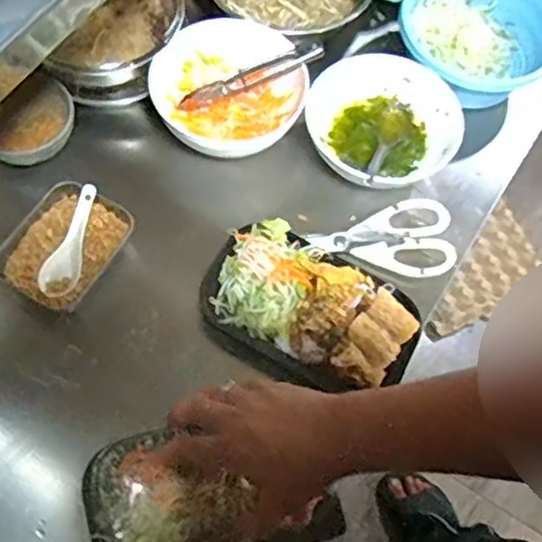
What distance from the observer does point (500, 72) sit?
2.853ft

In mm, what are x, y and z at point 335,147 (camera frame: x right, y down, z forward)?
(75, -145, 797)

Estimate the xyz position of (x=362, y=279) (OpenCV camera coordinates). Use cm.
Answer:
(9.5, 1.0, 70.9)

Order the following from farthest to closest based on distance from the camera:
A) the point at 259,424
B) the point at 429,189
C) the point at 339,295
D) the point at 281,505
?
the point at 429,189, the point at 339,295, the point at 281,505, the point at 259,424

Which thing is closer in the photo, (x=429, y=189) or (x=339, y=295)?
(x=339, y=295)

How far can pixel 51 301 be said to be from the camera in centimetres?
67.7

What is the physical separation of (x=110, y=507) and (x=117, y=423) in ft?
0.467

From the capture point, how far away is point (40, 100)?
30.13 inches

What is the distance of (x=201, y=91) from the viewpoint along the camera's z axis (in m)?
0.776

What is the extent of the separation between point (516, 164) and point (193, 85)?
1.340ft

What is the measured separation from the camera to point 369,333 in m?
0.655

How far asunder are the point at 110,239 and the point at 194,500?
0.946 ft

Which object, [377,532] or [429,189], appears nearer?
[429,189]

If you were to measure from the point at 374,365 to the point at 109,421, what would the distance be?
0.972 ft

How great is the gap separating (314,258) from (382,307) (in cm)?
9.1

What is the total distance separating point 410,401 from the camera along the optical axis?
1.643 ft

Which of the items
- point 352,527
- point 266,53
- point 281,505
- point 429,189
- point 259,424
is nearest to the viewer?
point 259,424

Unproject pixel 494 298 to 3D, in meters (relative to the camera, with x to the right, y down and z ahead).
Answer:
(0.534, 0.068, 1.624)

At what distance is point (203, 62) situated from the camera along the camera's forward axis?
79.7 cm

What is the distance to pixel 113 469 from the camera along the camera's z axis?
0.604m

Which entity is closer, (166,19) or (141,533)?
(141,533)

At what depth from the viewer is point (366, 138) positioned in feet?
2.624

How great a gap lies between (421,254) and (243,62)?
304 millimetres
